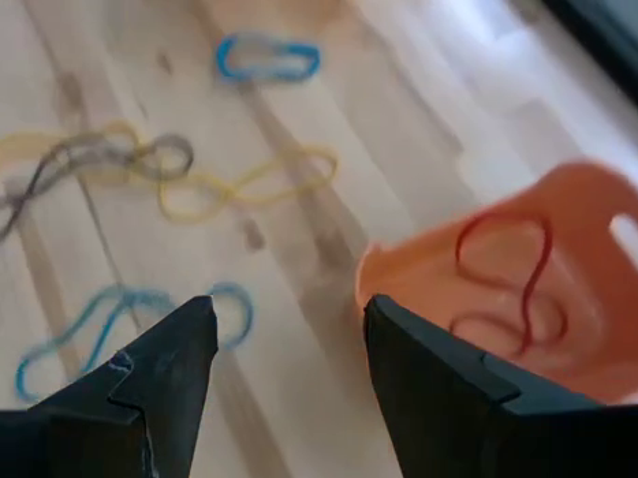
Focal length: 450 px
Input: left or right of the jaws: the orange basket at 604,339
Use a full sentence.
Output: To bring the tool in line with the orange basket at 604,339, nudge it right.
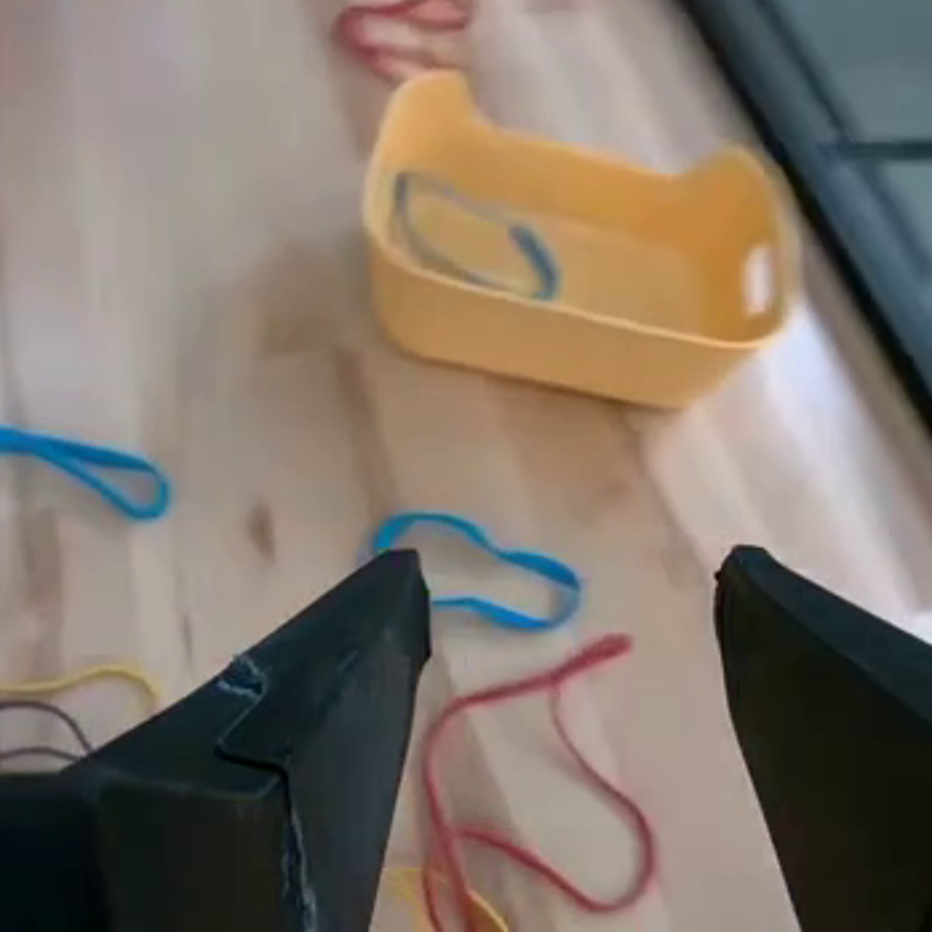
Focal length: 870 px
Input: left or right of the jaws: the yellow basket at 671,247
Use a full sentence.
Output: To bring the tool in line with the yellow basket at 671,247, nudge it right.
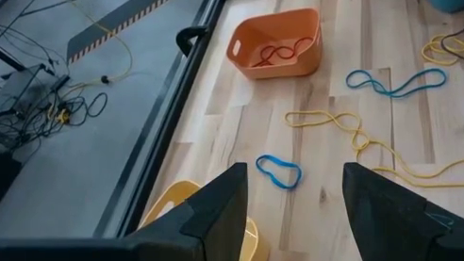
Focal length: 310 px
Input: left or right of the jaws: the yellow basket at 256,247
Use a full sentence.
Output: To bring the tool in line with the yellow basket at 256,247, nudge it left.
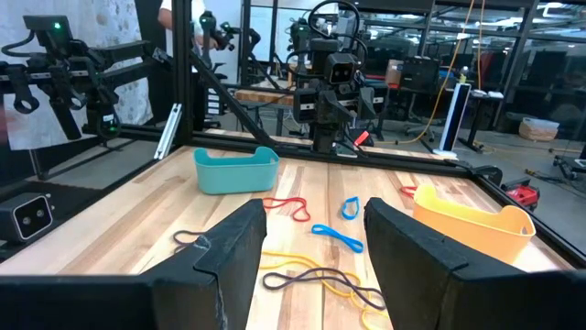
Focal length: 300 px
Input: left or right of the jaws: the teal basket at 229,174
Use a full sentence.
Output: To bring the tool in line with the teal basket at 229,174, nudge it left.
